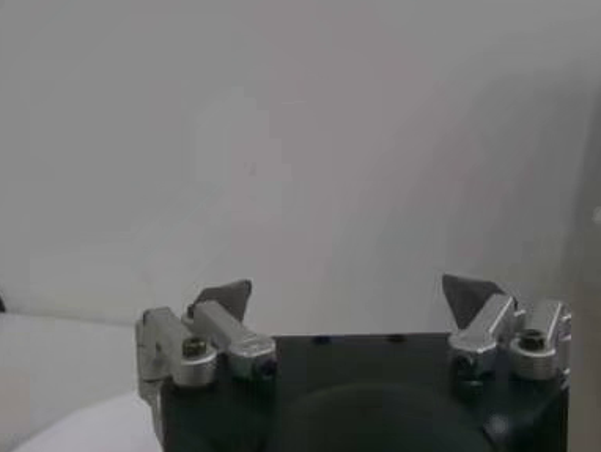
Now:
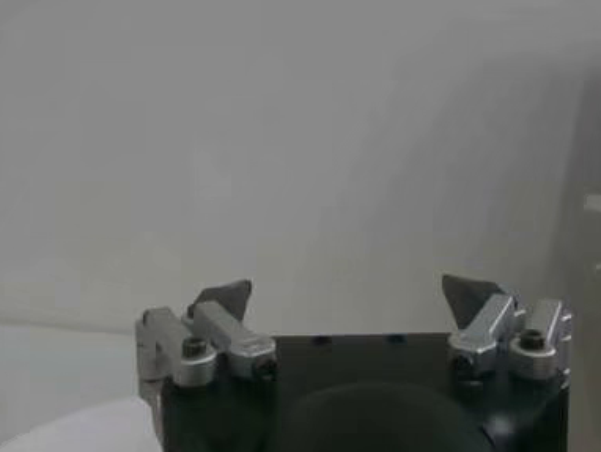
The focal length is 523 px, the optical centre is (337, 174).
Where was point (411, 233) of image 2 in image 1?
[426, 241]
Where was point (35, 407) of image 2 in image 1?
[83, 391]
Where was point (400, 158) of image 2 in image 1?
[417, 169]
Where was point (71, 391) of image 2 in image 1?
[113, 379]
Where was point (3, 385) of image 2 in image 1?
[54, 371]
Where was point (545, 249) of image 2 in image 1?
[556, 258]
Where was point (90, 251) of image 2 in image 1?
[128, 252]
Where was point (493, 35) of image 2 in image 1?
[507, 53]
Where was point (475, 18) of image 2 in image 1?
[491, 36]
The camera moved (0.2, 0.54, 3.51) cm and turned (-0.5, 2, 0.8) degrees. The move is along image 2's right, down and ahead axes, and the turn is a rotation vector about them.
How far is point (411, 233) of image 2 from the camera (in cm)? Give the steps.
In image 1: (426, 241)
Lens distortion: small
Without the rotation = (426, 241) rotated by (0.5, -2, -0.8) degrees = (408, 235)
Disparity in x = 408 - 411 = -3 px, too small to triangulate
Depth by eye ~ 60.1 cm
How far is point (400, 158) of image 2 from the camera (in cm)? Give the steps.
In image 1: (417, 169)
Lens distortion: small
Without the rotation = (417, 169) rotated by (0.5, -2, -0.8) degrees = (398, 163)
Disparity in y = 163 - 158 = 5 px, too small to triangulate
Depth by eye ~ 59.2 cm
